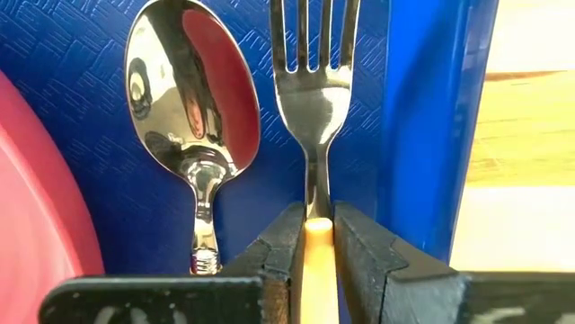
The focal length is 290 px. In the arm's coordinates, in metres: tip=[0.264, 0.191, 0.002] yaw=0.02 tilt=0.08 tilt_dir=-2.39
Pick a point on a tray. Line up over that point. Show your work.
Tray: pixel (422, 135)
Where the gripper would land: (320, 212)
Offset right in the image ≈ 0.032 m
Offset up in the image ≈ 0.031 m
Image right, in the arm's axes = (cos(yaw), sin(yaw)) = (cos(0.02), sin(0.02)) = (1.000, 0.020)
Image up, in the arm's axes = (-sin(yaw), cos(yaw)) = (-0.020, 1.000)
Move = offset right × image right + offset up × image up = 0.032 × (1.000, 0.020) + 0.031 × (-0.020, 1.000) = (0.031, 0.032) m
New position = tip + move = (0.264, 0.191) + (0.031, 0.032) = (0.295, 0.223) m
Distance to move = √(0.031² + 0.032²) = 0.045 m
Lined up to begin with (within 0.02 m)? 0.045 ≥ 0.02, so no
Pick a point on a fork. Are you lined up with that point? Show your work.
Fork: pixel (313, 81)
Where the gripper would land: (320, 212)
Offset right in the image ≈ -0.004 m
Offset up in the image ≈ 0.047 m
Image right, in the arm's axes = (cos(yaw), sin(yaw)) = (cos(0.02), sin(0.02)) = (1.000, 0.020)
Image up, in the arm's axes = (-sin(yaw), cos(yaw)) = (-0.020, 1.000)
Move = offset right × image right + offset up × image up = -0.004 × (1.000, 0.020) + 0.047 × (-0.020, 1.000) = (-0.005, 0.047) m
New position = tip + move = (0.264, 0.191) + (-0.005, 0.047) = (0.259, 0.238) m
Distance to move = √((-0.005)² + 0.047²) = 0.047 m
Lined up (within 0.02 m)? 0.047 ≥ 0.02, so no
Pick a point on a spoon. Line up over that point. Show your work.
Spoon: pixel (191, 99)
Where the gripper would land: (320, 212)
Offset right in the image ≈ -0.045 m
Offset up in the image ≈ 0.041 m
Image right, in the arm's axes = (cos(yaw), sin(yaw)) = (cos(0.02), sin(0.02)) = (1.000, 0.020)
Image up, in the arm's axes = (-sin(yaw), cos(yaw)) = (-0.020, 1.000)
Move = offset right × image right + offset up × image up = -0.045 × (1.000, 0.020) + 0.041 × (-0.020, 1.000) = (-0.046, 0.040) m
New position = tip + move = (0.264, 0.191) + (-0.046, 0.040) = (0.218, 0.231) m
Distance to move = √((-0.046)² + 0.040²) = 0.061 m
Lined up to begin with (within 0.02 m)? 0.061 ≥ 0.02, so no
